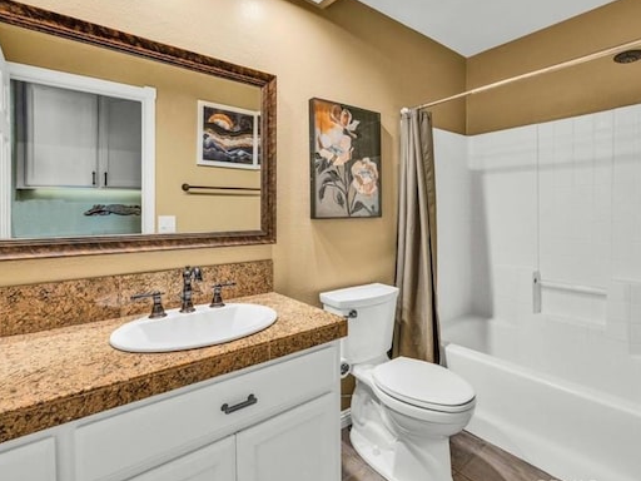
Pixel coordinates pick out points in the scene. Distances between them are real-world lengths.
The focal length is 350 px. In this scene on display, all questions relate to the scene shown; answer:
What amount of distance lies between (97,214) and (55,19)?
2.12 feet

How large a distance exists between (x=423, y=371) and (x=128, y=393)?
1273mm

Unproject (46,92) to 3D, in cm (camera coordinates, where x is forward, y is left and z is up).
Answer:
(123, 89, 49)

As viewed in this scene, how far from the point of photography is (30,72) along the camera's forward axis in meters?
1.21

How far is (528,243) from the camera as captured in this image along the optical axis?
7.70 feet

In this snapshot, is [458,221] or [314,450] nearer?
[314,450]

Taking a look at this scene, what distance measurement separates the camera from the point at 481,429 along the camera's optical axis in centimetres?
188

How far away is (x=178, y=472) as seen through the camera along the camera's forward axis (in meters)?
0.93

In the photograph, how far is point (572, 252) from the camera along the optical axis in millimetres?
2127

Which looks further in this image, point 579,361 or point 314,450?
point 579,361

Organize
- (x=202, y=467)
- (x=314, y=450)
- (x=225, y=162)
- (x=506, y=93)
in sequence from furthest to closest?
1. (x=506, y=93)
2. (x=225, y=162)
3. (x=314, y=450)
4. (x=202, y=467)

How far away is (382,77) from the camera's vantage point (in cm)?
212

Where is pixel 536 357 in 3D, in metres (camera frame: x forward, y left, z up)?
(2.27, -1.45, -0.78)

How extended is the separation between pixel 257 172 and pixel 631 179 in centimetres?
208

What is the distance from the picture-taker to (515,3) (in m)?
1.97

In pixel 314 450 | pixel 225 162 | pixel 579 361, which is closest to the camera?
pixel 314 450

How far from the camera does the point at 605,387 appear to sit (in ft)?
6.38

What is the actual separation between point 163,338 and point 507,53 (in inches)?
111

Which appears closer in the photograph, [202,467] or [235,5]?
[202,467]

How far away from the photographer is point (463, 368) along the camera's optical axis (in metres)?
1.95

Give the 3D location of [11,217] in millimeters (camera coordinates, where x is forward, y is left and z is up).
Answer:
(1192, 953, 74)

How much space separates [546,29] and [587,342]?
2058 millimetres

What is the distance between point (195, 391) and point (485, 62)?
2.87 m
